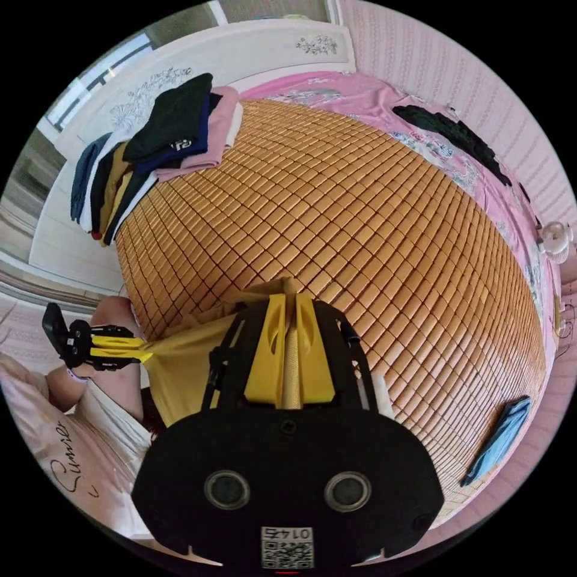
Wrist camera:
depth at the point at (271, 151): 354 mm
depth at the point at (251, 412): 48 mm
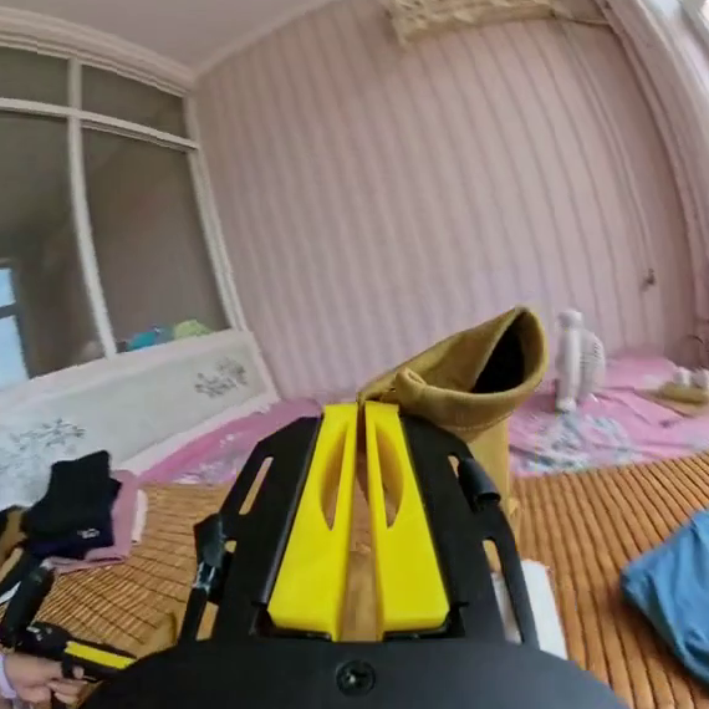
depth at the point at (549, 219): 1579 mm
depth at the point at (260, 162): 2123 mm
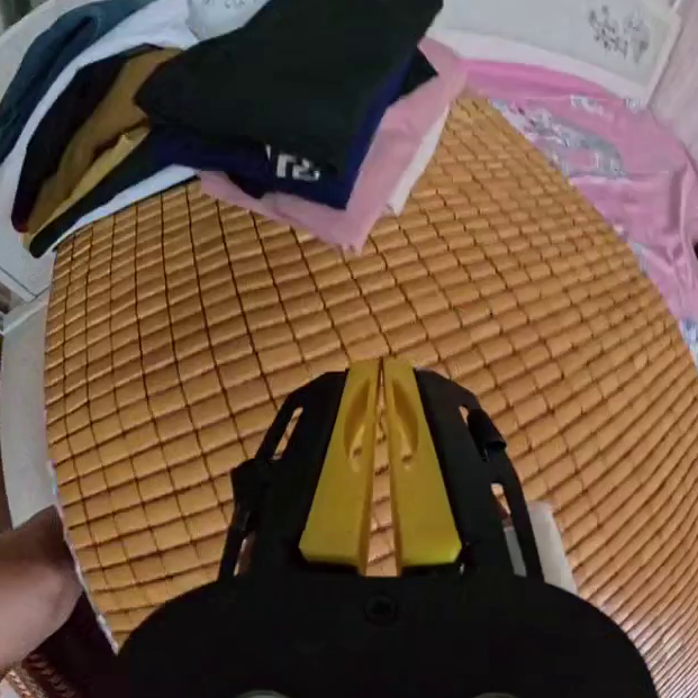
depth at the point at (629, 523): 228 mm
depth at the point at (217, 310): 322 mm
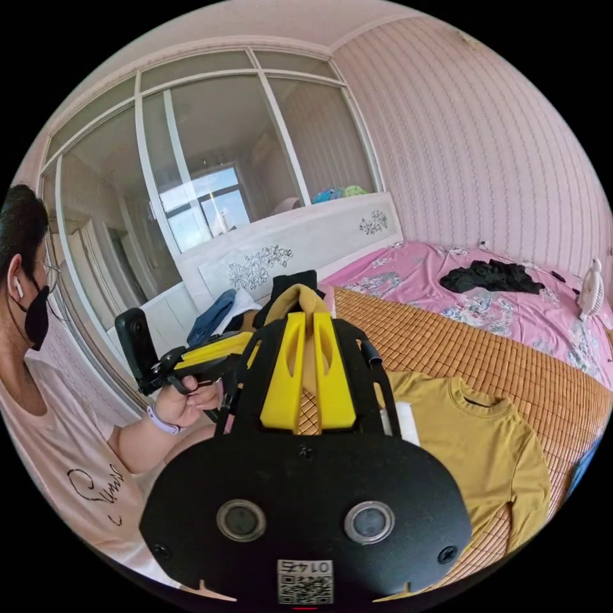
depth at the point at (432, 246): 1340 mm
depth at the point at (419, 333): 637 mm
